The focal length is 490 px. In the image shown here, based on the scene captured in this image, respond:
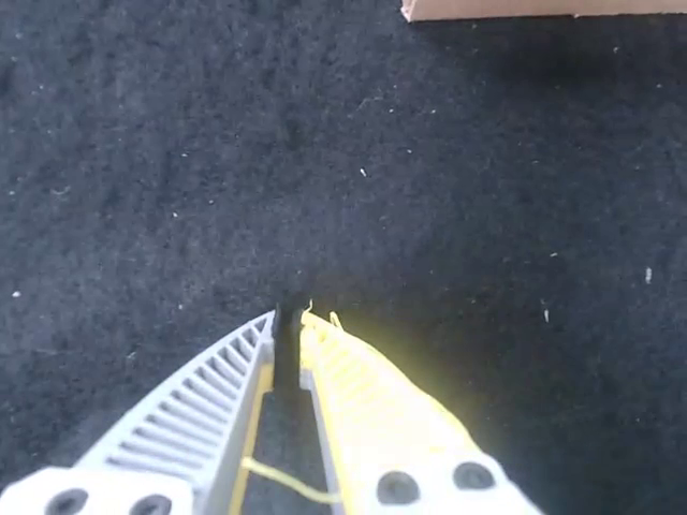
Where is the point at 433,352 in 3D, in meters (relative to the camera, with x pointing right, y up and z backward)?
(0.029, -0.028, -0.136)

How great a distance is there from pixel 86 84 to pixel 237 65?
0.145 feet

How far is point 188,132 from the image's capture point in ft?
0.470

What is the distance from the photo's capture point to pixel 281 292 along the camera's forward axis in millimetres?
137

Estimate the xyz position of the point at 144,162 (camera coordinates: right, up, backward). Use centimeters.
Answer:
(-5.4, 2.6, -14.2)

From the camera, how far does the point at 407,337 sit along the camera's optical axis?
0.448ft

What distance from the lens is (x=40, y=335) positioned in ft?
0.439

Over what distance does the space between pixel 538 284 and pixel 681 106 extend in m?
0.079

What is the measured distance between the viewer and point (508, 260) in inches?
5.56

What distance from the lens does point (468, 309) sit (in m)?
0.139

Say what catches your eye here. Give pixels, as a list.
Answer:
- box [537, 10]

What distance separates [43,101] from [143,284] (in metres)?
0.062

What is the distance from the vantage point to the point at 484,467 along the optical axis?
0.076 meters

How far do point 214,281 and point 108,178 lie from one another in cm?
4.3

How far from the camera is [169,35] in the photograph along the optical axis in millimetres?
150
